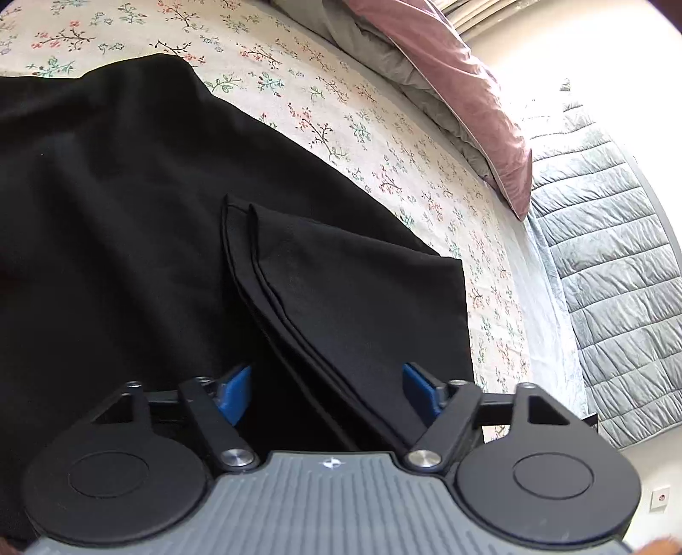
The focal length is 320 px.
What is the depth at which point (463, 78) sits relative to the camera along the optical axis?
0.517m

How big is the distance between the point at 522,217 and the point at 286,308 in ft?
3.571

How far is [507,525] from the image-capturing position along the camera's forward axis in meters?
0.039

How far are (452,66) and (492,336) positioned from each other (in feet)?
1.759

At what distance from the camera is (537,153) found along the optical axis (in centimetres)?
110.9

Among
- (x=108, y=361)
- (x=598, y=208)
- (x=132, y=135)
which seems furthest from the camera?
(x=598, y=208)

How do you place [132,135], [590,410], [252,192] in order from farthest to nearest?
[590,410], [252,192], [132,135]

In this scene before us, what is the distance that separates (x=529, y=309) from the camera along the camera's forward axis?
0.674 meters

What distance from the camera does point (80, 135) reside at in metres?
0.124

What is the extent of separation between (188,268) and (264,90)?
0.694 feet

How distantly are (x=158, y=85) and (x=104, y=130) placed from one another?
0.171ft

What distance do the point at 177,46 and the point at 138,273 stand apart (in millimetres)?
231

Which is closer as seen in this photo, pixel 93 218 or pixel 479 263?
pixel 93 218

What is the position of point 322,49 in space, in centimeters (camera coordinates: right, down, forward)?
(-1.3, -38.2, 39.2)

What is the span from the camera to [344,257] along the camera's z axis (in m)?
0.209

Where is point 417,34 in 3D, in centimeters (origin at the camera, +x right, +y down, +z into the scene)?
(16.2, -48.4, 43.2)

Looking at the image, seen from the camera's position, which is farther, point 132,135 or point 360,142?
point 360,142

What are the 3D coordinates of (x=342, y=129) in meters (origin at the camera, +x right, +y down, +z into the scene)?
(0.012, -0.184, 0.324)

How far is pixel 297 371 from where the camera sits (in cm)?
16.5

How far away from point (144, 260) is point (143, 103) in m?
0.107

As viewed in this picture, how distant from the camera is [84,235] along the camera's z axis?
0.384 ft

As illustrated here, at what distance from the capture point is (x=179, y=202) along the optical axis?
160 millimetres

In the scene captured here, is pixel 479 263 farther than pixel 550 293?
No
